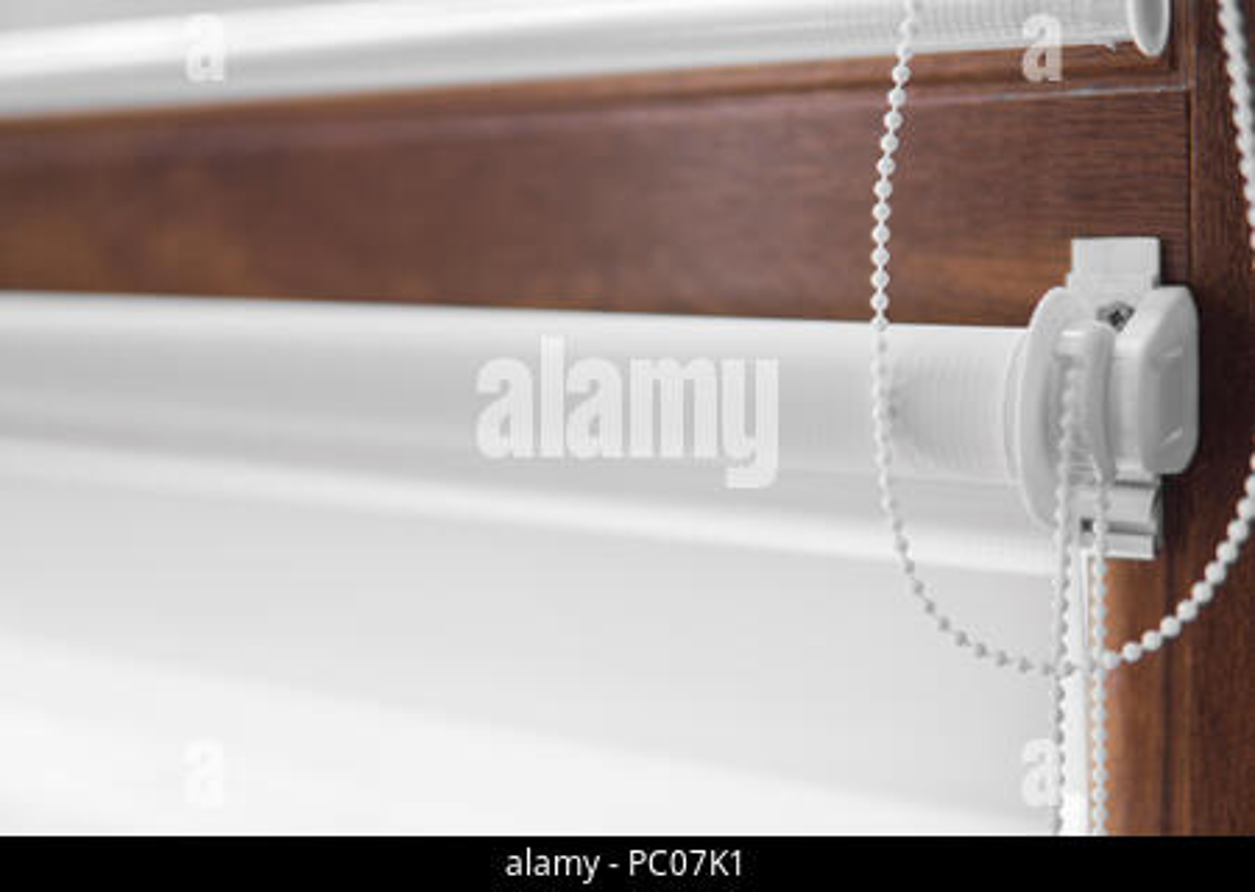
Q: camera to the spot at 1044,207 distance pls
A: about 42.5cm
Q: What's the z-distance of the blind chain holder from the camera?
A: about 38.7cm
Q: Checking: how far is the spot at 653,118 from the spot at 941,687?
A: about 14.1cm
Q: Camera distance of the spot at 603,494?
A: about 49.7cm
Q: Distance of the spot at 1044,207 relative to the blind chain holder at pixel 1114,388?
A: about 5.4cm
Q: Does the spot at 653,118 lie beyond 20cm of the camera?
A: yes
